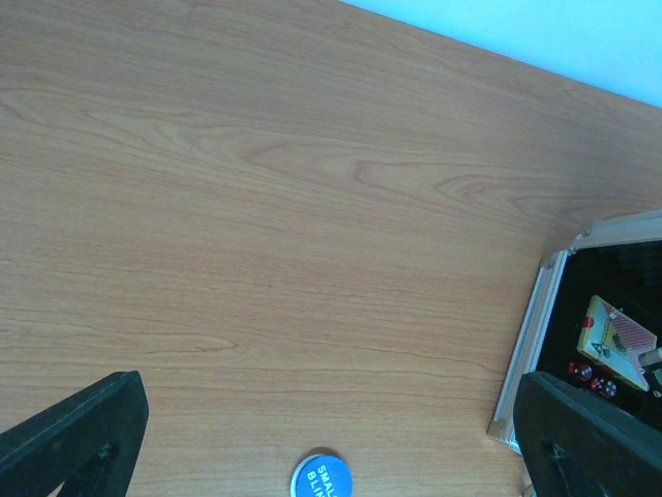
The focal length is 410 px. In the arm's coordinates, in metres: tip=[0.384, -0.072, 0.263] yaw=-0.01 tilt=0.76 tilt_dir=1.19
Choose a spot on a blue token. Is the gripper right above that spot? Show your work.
Blue token: pixel (323, 475)
Spot straight below the gripper: (229, 370)
Offset right in the image: about 0.078 m
Offset up in the image: about -0.082 m
Image right, in the arm's axes = (cos(yaw), sin(yaw)) = (cos(-0.01), sin(-0.01)) = (1.000, -0.010)
Image up, in the arm's axes = (-sin(yaw), cos(yaw)) = (0.010, 1.000)
Move = offset right * image right + offset up * image up = 0.078 * (1.000, -0.010) + (-0.082) * (0.010, 1.000) = (0.077, -0.083) m
Goal = tip + move = (0.384, -0.072) + (0.077, -0.083) = (0.461, -0.155) m
Distance to move = sqrt(0.077^2 + (-0.083)^2) = 0.113 m
Lined up (within 0.02 m)? 0.113 >= 0.02, so no
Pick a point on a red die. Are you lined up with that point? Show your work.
Red die: pixel (603, 387)
Spot straight below the gripper: (229, 370)
Offset right in the image: about 0.377 m
Offset up in the image: about -0.022 m
Image right, in the arm's axes = (cos(yaw), sin(yaw)) = (cos(-0.01), sin(-0.01)) = (1.000, -0.010)
Image up, in the arm's axes = (-sin(yaw), cos(yaw)) = (0.010, 1.000)
Move = offset right * image right + offset up * image up = 0.377 * (1.000, -0.010) + (-0.022) * (0.010, 1.000) = (0.377, -0.026) m
Goal = tip + move = (0.384, -0.072) + (0.377, -0.026) = (0.761, -0.098) m
Distance to move = sqrt(0.377^2 + (-0.026)^2) = 0.378 m
Lined up (within 0.02 m)? 0.378 >= 0.02, so no
